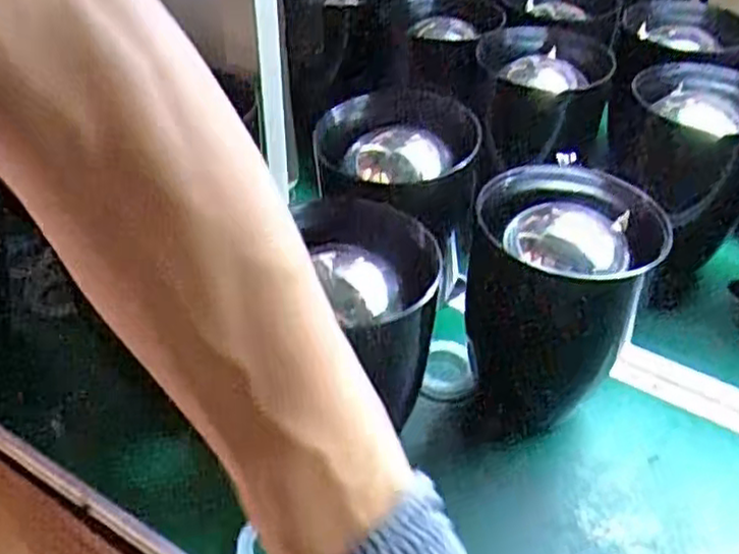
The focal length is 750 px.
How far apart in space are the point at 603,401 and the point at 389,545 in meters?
0.441

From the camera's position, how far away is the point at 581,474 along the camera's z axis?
0.571 m

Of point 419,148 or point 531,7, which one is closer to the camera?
point 419,148

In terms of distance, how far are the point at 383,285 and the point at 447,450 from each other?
16.0 centimetres

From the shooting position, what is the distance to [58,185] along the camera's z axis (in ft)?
0.654

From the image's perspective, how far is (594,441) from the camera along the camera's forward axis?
59.6 centimetres

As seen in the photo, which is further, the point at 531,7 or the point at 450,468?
the point at 531,7

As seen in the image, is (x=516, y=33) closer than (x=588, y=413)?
No

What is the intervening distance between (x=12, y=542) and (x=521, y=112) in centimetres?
59.1

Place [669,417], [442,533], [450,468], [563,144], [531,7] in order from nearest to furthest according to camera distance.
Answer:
[442,533] < [450,468] < [669,417] < [563,144] < [531,7]

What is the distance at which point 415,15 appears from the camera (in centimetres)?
83.2

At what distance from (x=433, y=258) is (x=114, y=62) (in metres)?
0.318

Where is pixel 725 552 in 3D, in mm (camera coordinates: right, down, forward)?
(254, 196, 532)

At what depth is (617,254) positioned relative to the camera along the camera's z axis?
53.3cm

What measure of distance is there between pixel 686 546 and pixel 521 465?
126 mm

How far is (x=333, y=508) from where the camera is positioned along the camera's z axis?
0.763ft

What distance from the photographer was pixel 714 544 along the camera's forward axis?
53.7cm

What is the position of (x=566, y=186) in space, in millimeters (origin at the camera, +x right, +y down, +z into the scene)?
(149, -68, 567)

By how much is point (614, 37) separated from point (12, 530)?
74.6 cm

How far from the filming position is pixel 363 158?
0.608 m

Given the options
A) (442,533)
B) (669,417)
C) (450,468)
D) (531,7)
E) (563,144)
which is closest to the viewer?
(442,533)

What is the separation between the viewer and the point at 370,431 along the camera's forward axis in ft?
0.790

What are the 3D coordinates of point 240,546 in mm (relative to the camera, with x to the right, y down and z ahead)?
(-88, 183, 508)
